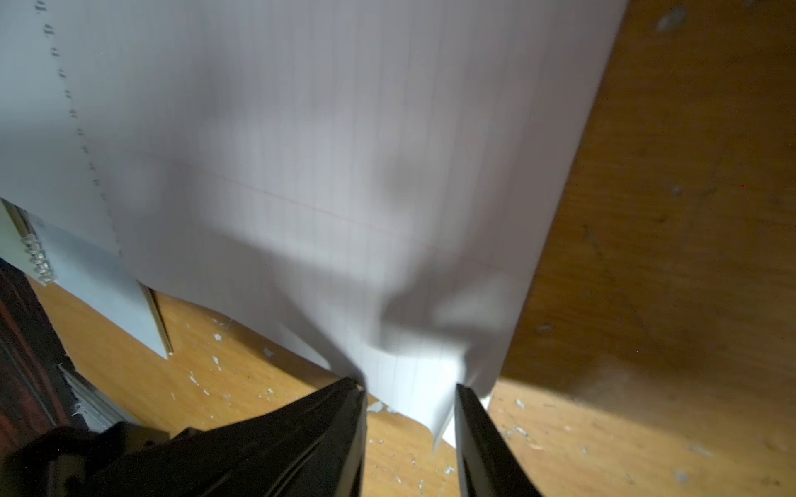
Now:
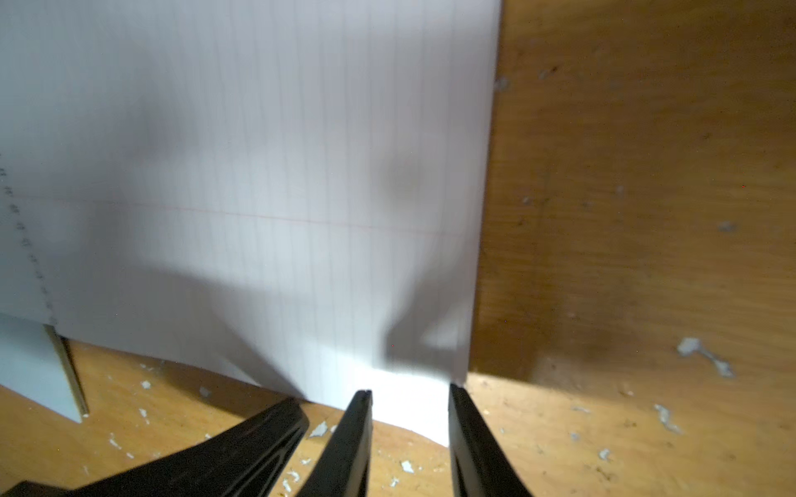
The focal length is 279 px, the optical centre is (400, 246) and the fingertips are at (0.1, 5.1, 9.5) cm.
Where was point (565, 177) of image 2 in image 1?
[750, 161]
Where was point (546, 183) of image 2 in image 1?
[715, 169]
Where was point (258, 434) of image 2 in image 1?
[318, 411]
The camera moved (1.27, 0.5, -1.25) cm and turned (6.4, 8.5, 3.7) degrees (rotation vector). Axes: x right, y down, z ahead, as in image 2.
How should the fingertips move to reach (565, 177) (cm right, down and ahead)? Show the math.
In image 1: (750, 161)
Lens distortion: small
Corrected for the turn = (750, 161) rotated by (-6.4, -8.5, -3.7) degrees = (648, 187)
Shift in x = 648 - 565 = 83 px
Pixels from centre = 648 - 400 = 248 px
Depth = (focal length · move right - pixels from centre · move ahead) / shift = (279 · 1.27 - 248 · (-1.25)) / 83 = (354.33 - (-310)) / 83 = 664.33 / 83 = 8.0 cm
Right of the camera = (x - centre x) · depth / focal length = (565 - 400) · 8.0 / 279 = 4.7 cm
Down from the camera = (y - centre y) · depth / focal length = (177 - 246) · 8.0 / 279 = -2.0 cm
Offset = (right, down, depth) - fingertips = (4.7, -2.0, 8.0) - (0.1, 5.1, 9.5) = (4.6, -7.1, -1.5) cm
Between the fingers? no
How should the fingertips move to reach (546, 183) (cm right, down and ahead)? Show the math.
In image 1: (715, 169)
Lens distortion: small
Corrected for the turn = (715, 169) rotated by (-6.4, -8.5, -3.7) degrees = (624, 194)
Shift in x = 624 - 546 = 78 px
Pixels from centre = 624 - 400 = 224 px
Depth = (focal length · move right - pixels from centre · move ahead) / shift = (279 · 1.27 - 224 · (-1.25)) / 78 = (354.33 - (-280)) / 78 = 634.33 / 78 = 8.1 cm
Right of the camera = (x - centre x) · depth / focal length = (546 - 400) · 8.1 / 279 = 4.2 cm
Down from the camera = (y - centre y) · depth / focal length = (183 - 246) · 8.1 / 279 = -1.8 cm
Offset = (right, down, depth) - fingertips = (4.2, -1.8, 8.1) - (0.1, 5.1, 9.5) = (4.1, -6.9, -1.4) cm
Between the fingers? no
